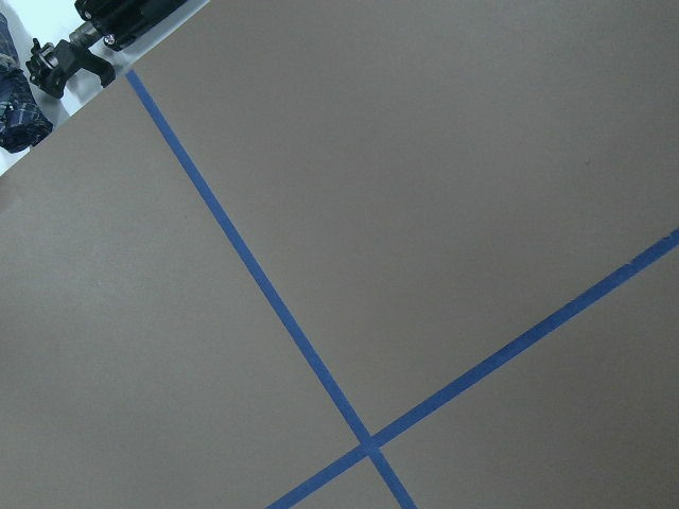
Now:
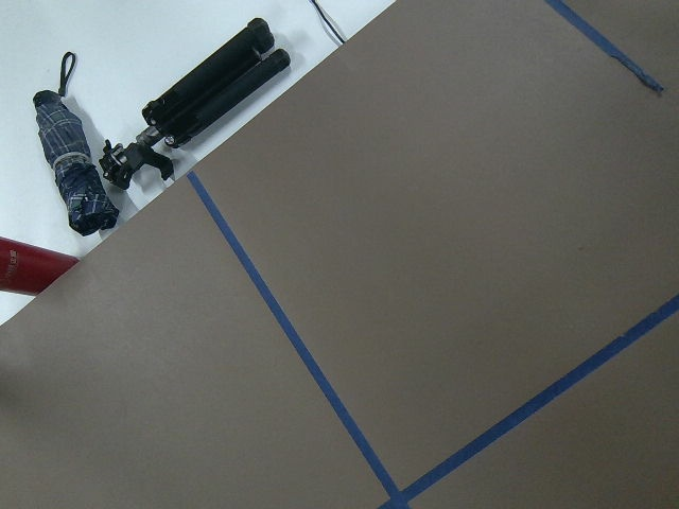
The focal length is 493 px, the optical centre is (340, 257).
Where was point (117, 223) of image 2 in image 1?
[47, 135]
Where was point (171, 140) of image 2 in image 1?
[111, 40]
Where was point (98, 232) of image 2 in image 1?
[28, 149]
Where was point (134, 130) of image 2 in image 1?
[68, 30]
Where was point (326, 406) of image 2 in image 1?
[289, 343]
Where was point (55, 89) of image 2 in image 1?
out of view
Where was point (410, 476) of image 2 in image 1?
[383, 419]
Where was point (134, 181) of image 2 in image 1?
[69, 90]
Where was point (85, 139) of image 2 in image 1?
[11, 40]
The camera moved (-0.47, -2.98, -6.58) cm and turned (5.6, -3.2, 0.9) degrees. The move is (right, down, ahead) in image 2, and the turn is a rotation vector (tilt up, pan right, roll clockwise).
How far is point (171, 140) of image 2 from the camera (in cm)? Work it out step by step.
Match in image 1: (111, 40)
Lens distortion: small
Without the rotation = (111, 40) rotated by (-5.6, 3.2, -0.9) degrees = (148, 103)
Parallax in y = 103 - 140 = -37 px
Pixels from centre = 103 - 257 = -154 px
Depth = (focal length * move down - pixels from centre * move ahead) / parallax = (493 * (-2.98) - (-154) * (-6.58)) / (-37) = (-1469.14 - 1013.32) / (-37) = -2482.46 / (-37) = 67.1 cm
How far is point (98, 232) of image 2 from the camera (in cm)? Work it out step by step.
Match in image 1: (28, 149)
Lens distortion: small
Without the rotation = (28, 149) rotated by (-5.6, 3.2, -0.9) degrees = (69, 206)
Parallax in x = 69 - 98 = -29 px
Pixels from centre = 69 - 340 = -271 px
Depth = (focal length * move right - pixels from centre * move ahead) / parallax = (493 * (-0.47) - (-271) * (-6.58)) / (-29) = (-231.71 - 1783.18) / (-29) = -2014.89 / (-29) = 69.5 cm
